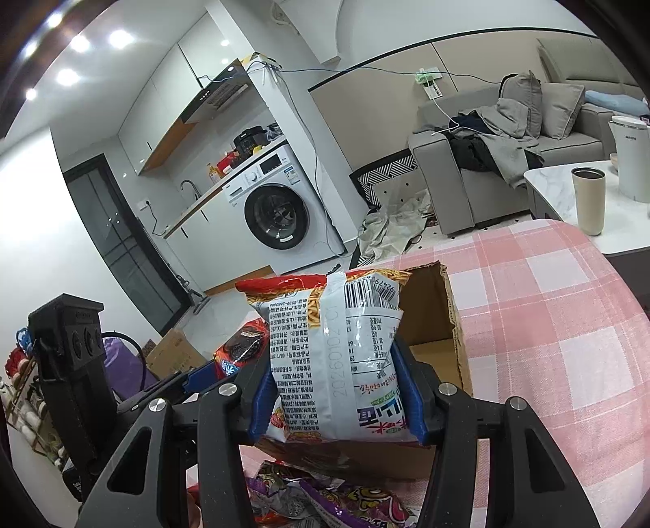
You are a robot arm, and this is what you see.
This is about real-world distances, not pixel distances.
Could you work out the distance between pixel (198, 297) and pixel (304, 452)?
Approximately 10.6 feet.
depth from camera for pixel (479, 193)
Approximately 4.4 feet.
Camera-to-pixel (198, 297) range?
Approximately 9.5 feet.
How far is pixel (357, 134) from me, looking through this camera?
Approximately 6.8 feet.
